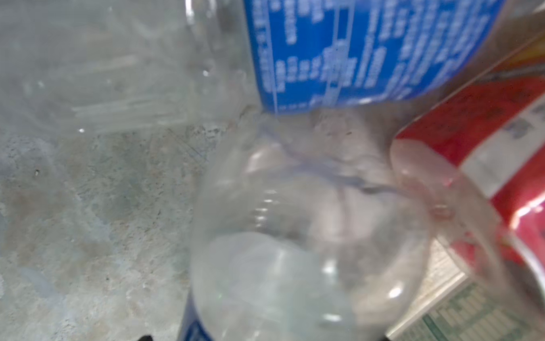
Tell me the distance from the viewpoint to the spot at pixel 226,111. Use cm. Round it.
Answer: About 11 centimetres
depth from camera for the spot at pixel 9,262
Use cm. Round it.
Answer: About 13 centimetres
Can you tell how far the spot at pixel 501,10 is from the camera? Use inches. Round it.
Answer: About 2 inches
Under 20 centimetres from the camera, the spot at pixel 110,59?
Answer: Yes
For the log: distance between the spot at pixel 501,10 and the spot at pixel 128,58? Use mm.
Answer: About 117 millimetres
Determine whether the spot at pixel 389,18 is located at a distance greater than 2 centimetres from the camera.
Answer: Yes
